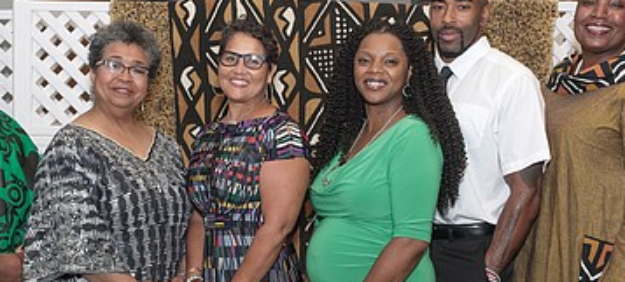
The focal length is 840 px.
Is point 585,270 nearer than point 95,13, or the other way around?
point 585,270

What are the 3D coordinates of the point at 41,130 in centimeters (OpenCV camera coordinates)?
(-106, -4, 335)

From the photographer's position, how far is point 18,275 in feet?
7.59

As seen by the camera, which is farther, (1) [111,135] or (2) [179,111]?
(2) [179,111]

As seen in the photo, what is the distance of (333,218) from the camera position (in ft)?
6.91

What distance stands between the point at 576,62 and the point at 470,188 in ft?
1.59

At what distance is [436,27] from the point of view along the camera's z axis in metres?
2.45

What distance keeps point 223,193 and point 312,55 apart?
1166 millimetres

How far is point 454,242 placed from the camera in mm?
2251

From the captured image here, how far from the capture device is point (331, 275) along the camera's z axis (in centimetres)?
208

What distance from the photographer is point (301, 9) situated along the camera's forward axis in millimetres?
3198

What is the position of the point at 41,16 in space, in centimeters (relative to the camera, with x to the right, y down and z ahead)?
(-106, -49, 335)

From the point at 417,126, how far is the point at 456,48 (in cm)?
48

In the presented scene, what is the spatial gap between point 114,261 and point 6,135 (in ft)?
1.81

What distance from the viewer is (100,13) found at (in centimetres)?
333

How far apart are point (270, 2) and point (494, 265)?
1455mm

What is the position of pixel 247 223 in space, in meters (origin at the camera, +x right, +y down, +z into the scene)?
(-0.17, 0.21, 2.16)

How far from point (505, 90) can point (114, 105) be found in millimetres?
1047

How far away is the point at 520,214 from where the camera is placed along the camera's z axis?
7.31 ft

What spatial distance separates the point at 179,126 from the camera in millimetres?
3271

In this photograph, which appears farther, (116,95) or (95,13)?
(95,13)
